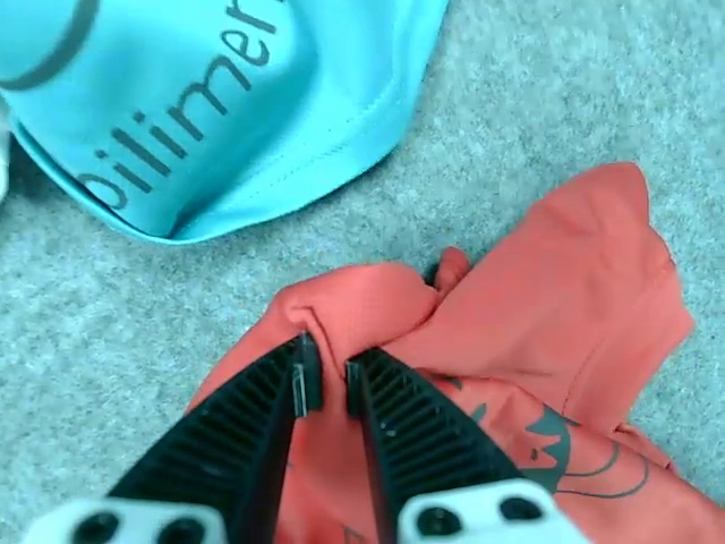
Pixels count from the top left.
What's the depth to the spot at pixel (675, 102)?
Approximately 0.198 meters.
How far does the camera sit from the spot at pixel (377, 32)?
0.170 meters or so.
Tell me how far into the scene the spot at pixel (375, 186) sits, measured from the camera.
Roughly 0.183 meters.
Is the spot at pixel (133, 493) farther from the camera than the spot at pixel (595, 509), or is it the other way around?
That would be the spot at pixel (595, 509).
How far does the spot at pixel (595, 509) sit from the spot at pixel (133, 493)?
Looks like 0.129 meters.
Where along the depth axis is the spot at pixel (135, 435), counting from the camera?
Its depth is about 0.184 meters.
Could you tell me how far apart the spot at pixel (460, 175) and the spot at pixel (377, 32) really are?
The distance is about 0.056 meters.
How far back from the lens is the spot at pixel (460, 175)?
I'd estimate 0.187 meters.
